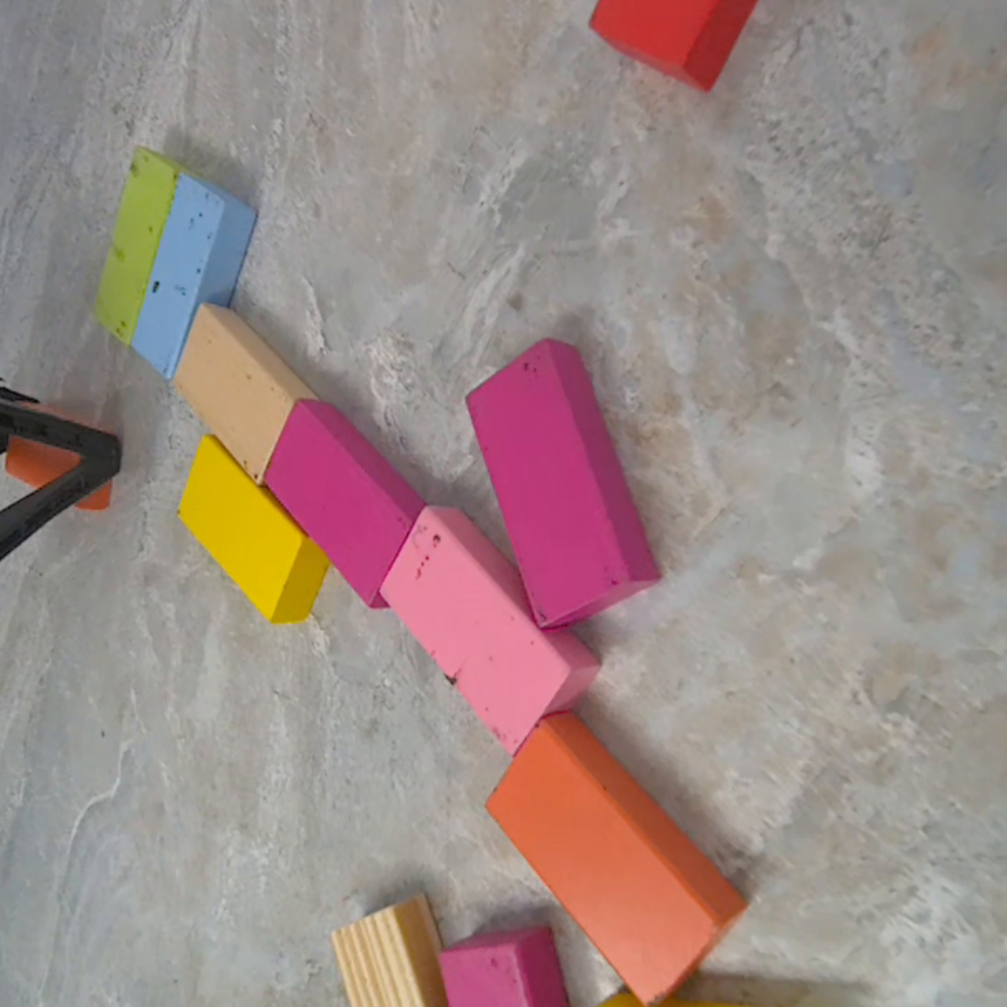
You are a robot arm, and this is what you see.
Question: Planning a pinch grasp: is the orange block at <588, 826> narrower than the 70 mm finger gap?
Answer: Yes

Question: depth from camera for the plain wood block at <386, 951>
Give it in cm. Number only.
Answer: 26.1

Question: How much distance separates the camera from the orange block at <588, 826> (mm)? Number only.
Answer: 218

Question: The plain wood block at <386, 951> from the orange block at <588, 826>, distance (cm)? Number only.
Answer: 8.1

